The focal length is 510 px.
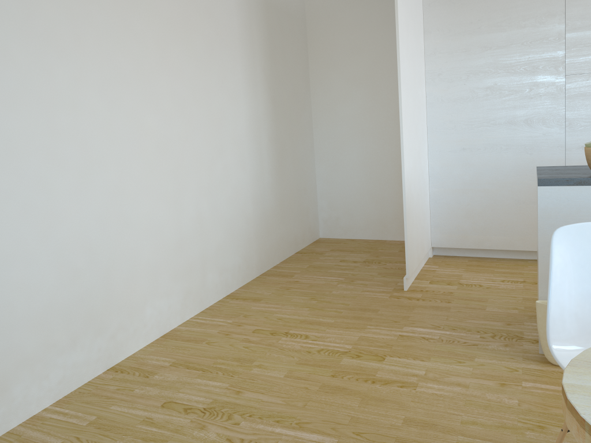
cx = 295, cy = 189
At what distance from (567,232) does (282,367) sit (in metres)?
1.66

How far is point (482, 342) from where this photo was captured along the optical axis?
292cm

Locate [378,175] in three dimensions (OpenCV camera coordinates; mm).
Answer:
(890, -152, 5453)

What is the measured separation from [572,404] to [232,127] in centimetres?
344

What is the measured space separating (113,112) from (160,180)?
1.86 ft

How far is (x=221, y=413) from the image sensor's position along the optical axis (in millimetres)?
2380

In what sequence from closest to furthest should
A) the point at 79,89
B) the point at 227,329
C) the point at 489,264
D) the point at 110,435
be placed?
the point at 110,435
the point at 79,89
the point at 227,329
the point at 489,264

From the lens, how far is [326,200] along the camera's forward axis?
5750 millimetres

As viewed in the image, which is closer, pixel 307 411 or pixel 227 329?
pixel 307 411

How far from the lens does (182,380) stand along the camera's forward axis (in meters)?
2.73

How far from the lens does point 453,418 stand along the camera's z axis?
7.28ft

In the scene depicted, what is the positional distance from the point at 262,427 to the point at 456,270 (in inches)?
101

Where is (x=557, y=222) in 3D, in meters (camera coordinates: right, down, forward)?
(1.34, 0.17, 2.62)

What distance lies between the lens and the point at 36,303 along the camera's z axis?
2.50 meters

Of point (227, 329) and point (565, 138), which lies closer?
point (227, 329)

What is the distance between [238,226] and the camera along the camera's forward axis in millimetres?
4220

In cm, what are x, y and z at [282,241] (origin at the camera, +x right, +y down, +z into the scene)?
(-13, 51, 497)

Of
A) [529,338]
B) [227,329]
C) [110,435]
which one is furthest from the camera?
[227,329]

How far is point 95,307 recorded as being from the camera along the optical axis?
2834 millimetres

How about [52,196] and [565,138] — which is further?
[565,138]

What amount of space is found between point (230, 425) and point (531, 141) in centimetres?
333

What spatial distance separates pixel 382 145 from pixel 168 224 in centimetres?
274

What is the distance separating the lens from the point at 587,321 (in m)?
1.76
